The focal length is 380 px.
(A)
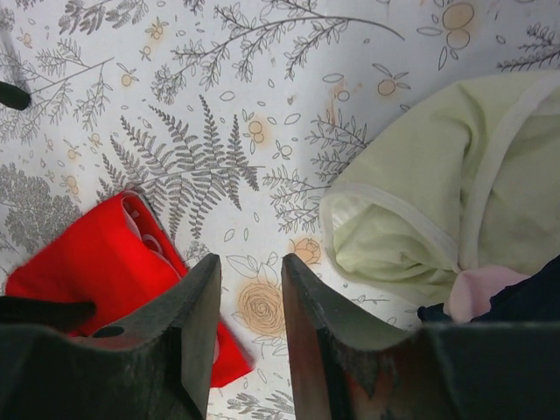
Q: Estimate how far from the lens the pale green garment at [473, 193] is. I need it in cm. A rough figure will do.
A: 18 cm
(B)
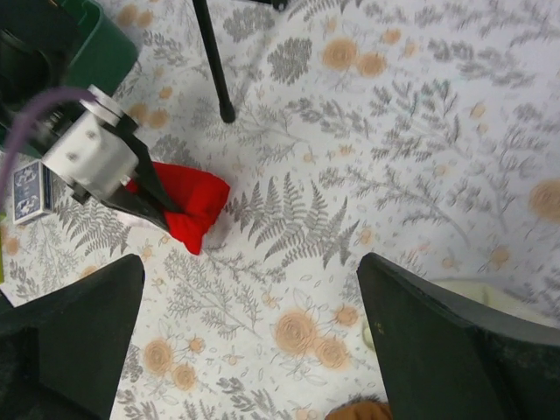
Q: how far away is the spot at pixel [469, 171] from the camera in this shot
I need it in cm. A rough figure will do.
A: 37 cm
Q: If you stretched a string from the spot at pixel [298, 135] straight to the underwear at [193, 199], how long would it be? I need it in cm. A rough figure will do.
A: 14 cm
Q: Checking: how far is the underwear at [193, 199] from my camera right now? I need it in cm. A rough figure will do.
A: 41 cm
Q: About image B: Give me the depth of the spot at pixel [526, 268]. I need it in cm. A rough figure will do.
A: 34 cm
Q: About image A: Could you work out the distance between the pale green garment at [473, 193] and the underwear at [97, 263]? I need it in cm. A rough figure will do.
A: 27 cm
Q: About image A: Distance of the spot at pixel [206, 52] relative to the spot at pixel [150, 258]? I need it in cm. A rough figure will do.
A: 15 cm
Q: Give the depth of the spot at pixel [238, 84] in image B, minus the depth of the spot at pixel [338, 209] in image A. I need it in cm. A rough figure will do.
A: 26 cm
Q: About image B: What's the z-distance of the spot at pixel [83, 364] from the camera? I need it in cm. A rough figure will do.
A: 9 cm
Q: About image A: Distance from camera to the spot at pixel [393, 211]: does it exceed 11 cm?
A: yes
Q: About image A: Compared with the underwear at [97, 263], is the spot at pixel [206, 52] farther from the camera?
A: no
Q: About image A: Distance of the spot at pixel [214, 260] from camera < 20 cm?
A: yes
